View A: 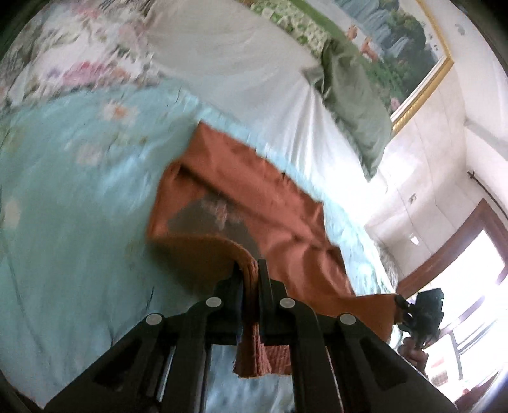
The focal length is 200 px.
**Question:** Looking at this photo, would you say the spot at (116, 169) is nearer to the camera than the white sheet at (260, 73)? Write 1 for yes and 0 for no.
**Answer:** 1

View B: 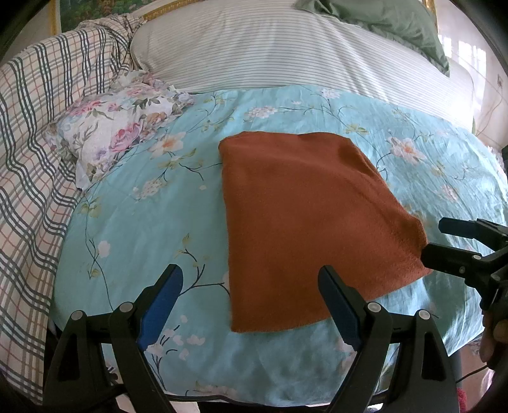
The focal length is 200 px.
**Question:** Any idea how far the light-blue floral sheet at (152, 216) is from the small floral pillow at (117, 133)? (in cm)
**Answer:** 30.8

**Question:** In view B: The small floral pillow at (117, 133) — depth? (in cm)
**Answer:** 39.6

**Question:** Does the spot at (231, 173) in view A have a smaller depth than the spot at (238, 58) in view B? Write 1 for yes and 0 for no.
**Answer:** 1

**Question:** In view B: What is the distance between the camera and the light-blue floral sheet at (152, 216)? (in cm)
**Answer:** 28.4

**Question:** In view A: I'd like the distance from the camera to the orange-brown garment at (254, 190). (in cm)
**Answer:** 42.6

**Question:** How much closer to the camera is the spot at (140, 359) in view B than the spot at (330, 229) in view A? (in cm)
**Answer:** 59.7

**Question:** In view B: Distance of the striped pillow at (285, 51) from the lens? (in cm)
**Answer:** 43.1

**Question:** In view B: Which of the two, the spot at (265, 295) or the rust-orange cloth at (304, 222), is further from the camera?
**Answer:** rust-orange cloth at (304, 222)

